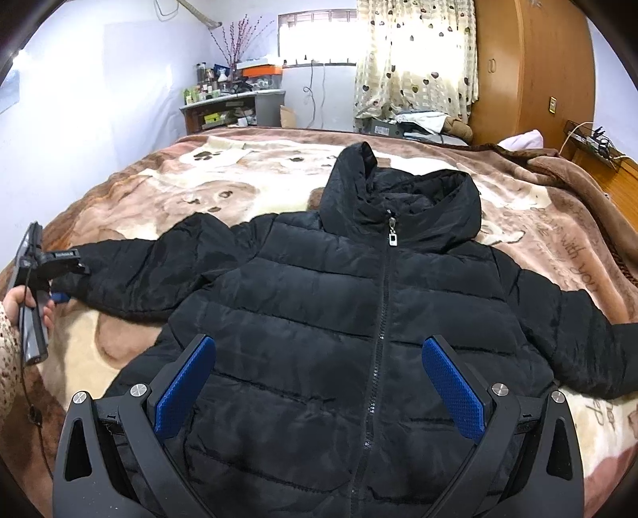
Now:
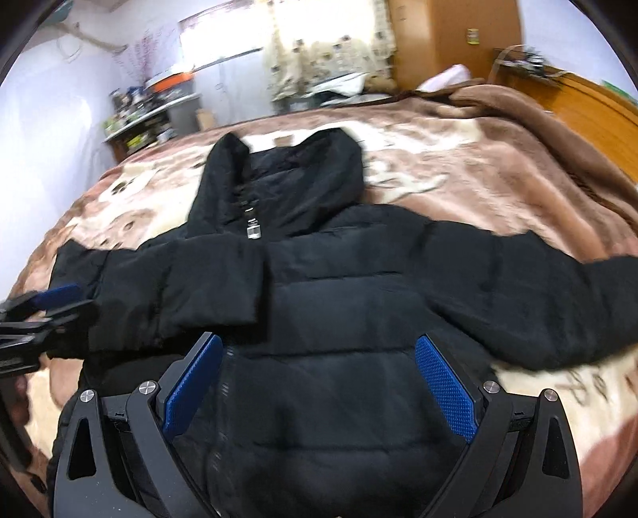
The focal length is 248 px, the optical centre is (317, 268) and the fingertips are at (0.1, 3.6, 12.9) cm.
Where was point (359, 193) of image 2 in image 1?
[476, 233]
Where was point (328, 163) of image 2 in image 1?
[457, 201]
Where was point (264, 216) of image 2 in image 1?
[402, 228]
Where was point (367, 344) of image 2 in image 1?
[487, 347]
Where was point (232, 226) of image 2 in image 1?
[371, 228]
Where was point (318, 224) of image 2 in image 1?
[447, 249]
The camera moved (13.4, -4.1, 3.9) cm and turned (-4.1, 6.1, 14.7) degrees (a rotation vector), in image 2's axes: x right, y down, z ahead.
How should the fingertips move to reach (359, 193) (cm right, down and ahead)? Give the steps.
Match in image 1: (476, 233)
Lens distortion: too large to triangulate
Depth ≈ 31.6 cm
Right of the camera ≈ 5.6 cm
Down from the camera ≈ -9.9 cm
From the fingertips = (right, down, depth) - fingertips = (5.6, -9.9, 31.6) - (0.1, 3.6, 12.9) = (5.5, -13.5, 18.7) cm
Is that point where the fingertips would close? no
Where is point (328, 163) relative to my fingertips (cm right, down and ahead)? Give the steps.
Match in image 1: (457, 201)
Lens distortion: too large to triangulate
Depth ≈ 31.7 cm
Right of the camera ≈ 1.5 cm
Down from the camera ≈ -14.2 cm
From the fingertips = (right, down, depth) - fingertips = (1.5, -14.2, 31.7) - (0.1, 3.6, 12.9) = (1.4, -17.8, 18.8) cm
Is that point where the fingertips would close? no
